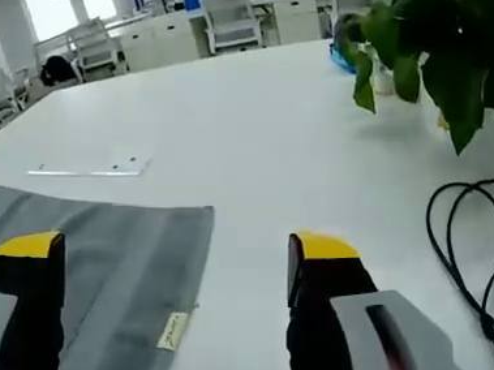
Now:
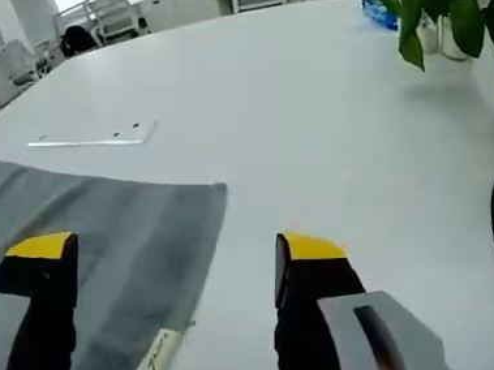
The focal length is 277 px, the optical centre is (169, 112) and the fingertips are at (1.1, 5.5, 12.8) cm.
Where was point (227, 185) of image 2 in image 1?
[214, 208]
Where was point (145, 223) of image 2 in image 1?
[148, 241]
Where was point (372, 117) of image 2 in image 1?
[329, 152]
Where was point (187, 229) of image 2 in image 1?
[183, 245]
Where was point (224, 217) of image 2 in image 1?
[212, 235]
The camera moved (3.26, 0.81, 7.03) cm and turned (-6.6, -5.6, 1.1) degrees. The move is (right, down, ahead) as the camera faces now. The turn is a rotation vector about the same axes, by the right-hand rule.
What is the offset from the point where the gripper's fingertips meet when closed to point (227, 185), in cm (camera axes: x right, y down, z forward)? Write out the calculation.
Same point in image 1: (214, 208)
Lens distortion: small
Without the rotation = (214, 208) rotated by (6.6, 5.6, -1.1) degrees = (242, 174)
Parallax in x = 242 - 227 = 15 px
Pixels from centre = 242 - 169 = 73 px
Depth = (focal length * move right - pixels from centre * move ahead) / parallax = (277 * 3.26 - 73 * 7.03) / 15 = (903.02 - 513.19) / 15 = 389.83 / 15 = 26.0 cm
Right of the camera: about 5.7 cm
Down from the camera: about 7.2 cm
Offset = (right, down, depth) - fingertips = (5.7, 7.2, 26.0) - (1.1, 5.5, 12.8) = (4.6, 1.7, 13.2) cm
Would closing now pinch that exact spot? no
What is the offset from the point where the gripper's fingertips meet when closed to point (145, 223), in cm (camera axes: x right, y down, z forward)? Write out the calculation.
Same point in image 1: (148, 241)
Lens distortion: large, but it has little effect on this depth
Without the rotation = (148, 241) rotated by (6.6, 5.6, -1.1) degrees = (178, 204)
Parallax in x = 178 - 145 = 33 px
Pixels from centre = 178 - 169 = 9 px
Depth = (focal length * move right - pixels from centre * move ahead) / parallax = (277 * 3.26 - 9 * 7.03) / 33 = (903.02 - 63.27) / 33 = 839.75 / 33 = 25.4 cm
Right of the camera: about -2.4 cm
Down from the camera: about 10.9 cm
Offset = (right, down, depth) - fingertips = (-2.4, 10.9, 25.4) - (1.1, 5.5, 12.8) = (-3.5, 5.4, 12.6) cm
Would closing now pinch that exact spot? no
